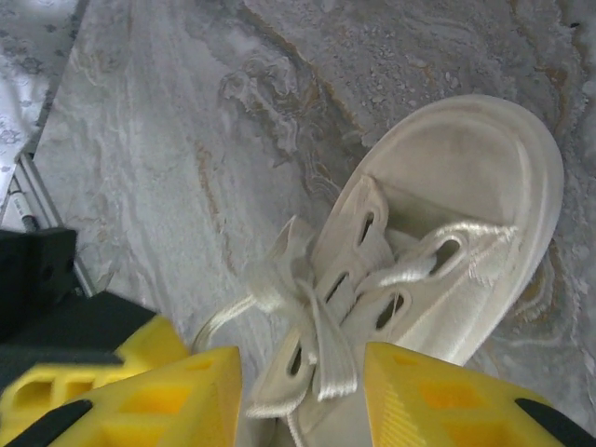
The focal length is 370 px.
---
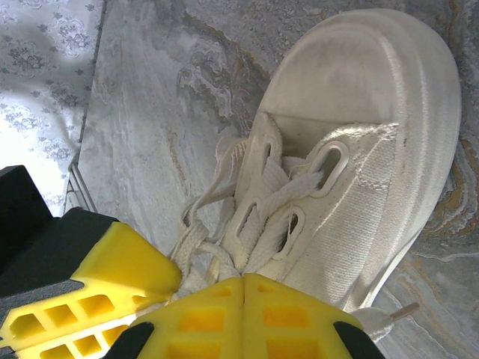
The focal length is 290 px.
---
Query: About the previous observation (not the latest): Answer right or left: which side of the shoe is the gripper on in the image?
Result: left
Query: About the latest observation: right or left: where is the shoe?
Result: right
